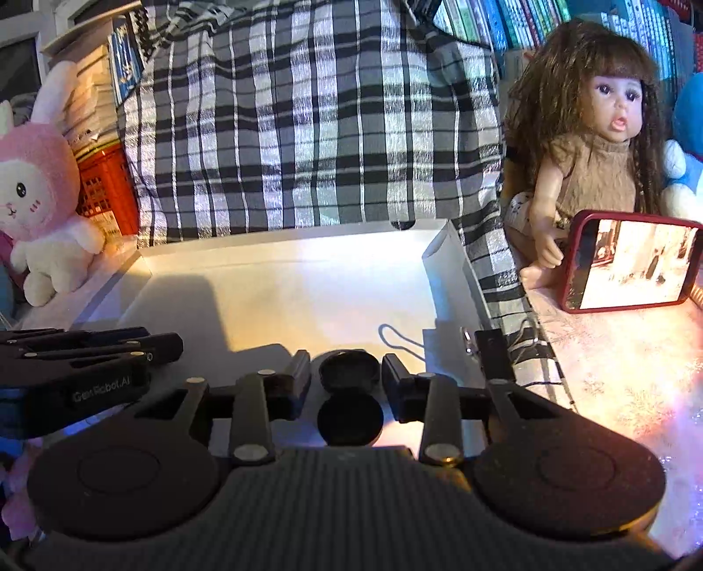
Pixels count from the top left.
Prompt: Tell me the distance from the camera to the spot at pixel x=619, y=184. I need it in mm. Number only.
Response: 208

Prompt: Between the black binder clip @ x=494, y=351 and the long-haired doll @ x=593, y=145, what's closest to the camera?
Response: black binder clip

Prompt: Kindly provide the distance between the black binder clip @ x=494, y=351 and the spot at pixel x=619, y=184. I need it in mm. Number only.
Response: 218

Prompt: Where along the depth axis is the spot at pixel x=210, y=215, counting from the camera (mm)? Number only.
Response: 310

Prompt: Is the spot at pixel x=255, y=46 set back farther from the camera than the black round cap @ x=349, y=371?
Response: Yes

